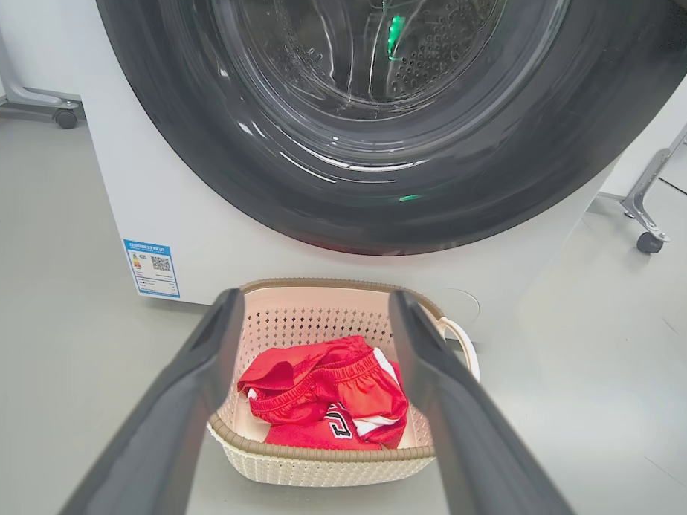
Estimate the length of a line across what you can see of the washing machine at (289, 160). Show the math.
Actual size ≈ 55.4 cm
Edges: (98, 160), (613, 160)
Apparent size = 613 - 98 = 515 px
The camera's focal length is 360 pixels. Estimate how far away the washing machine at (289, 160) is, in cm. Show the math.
Depth = focal length · actual size / apparent size = 360 · 55.4 / 515 = 38.7 cm
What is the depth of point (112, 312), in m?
0.487
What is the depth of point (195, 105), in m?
0.362
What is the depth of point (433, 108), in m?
0.372
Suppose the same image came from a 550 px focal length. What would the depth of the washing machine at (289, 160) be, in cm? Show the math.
Depth = focal length · actual size / apparent size = 550 · 55.4 / 515 = 59.2 cm
